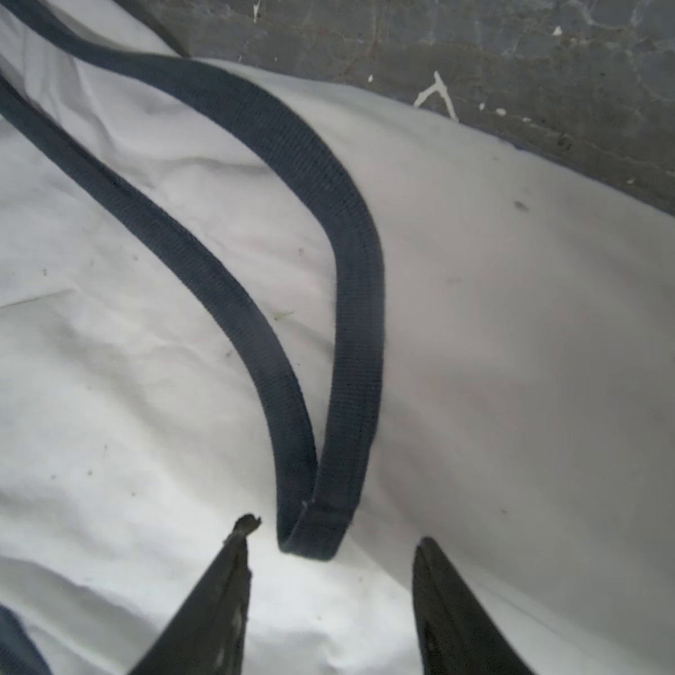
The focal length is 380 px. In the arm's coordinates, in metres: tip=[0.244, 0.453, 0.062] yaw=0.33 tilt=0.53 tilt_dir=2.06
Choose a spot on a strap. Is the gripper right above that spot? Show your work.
Strap: pixel (319, 488)
Going straight down, the gripper lands at: (341, 494)
Gap right in the picture ≈ -0.008 m
Gap up in the picture ≈ 0.002 m
Picture right, in the arm's axes = (cos(yaw), sin(yaw)) = (cos(0.33), sin(0.33)) = (0.946, 0.324)
Picture up, in the arm's axes = (-sin(yaw), cos(yaw)) = (-0.324, 0.946)
Move = gap right * picture right + gap up * picture up = -0.008 * (0.946, 0.324) + 0.002 * (-0.324, 0.946) = (-0.008, -0.001) m
Goal = tip + move = (0.244, 0.453) + (-0.008, -0.001) = (0.236, 0.452) m
Distance to move = sqrt((-0.008)^2 + (-0.001)^2) = 0.008 m
Lined up (within 0.02 m)? 0.008 < 0.02, so yes
